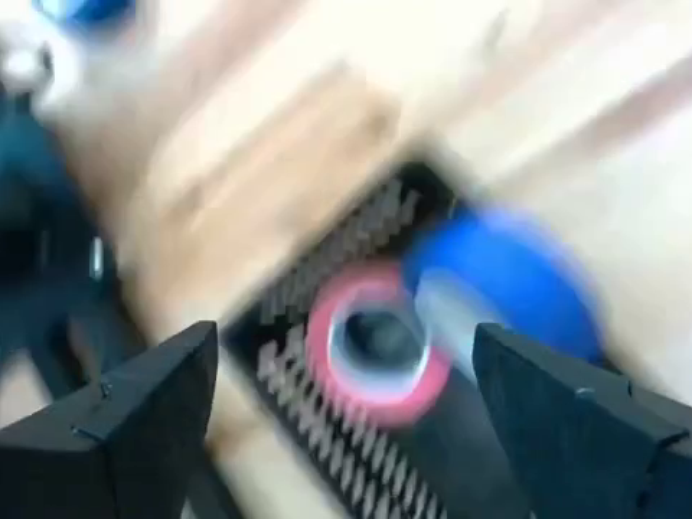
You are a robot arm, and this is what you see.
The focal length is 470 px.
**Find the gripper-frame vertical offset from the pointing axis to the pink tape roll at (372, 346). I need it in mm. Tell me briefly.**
Move 47 millimeters down.

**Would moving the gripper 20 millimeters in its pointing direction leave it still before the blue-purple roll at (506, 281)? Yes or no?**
yes

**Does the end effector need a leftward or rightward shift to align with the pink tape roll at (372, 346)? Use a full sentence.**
To grasp the pink tape roll at (372, 346), the jaws have to slide right.

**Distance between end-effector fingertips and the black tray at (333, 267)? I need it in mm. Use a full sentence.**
The black tray at (333, 267) lies roughly 97 millimeters from the fingertips.

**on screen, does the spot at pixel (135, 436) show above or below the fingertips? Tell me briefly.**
In the 2D image, the spot at pixel (135, 436) is below the fingertips.

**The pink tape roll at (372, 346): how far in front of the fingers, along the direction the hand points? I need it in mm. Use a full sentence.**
Ignoring sideways offset, the pink tape roll at (372, 346) is ahead of the fingertips along the gripper's axis by 81 millimeters.

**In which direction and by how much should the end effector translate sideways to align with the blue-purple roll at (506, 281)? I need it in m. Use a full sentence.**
Measured left/right from the fingertips, the blue-purple roll at (506, 281) sits 0.051 meters right.

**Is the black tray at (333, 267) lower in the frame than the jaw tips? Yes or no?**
No.

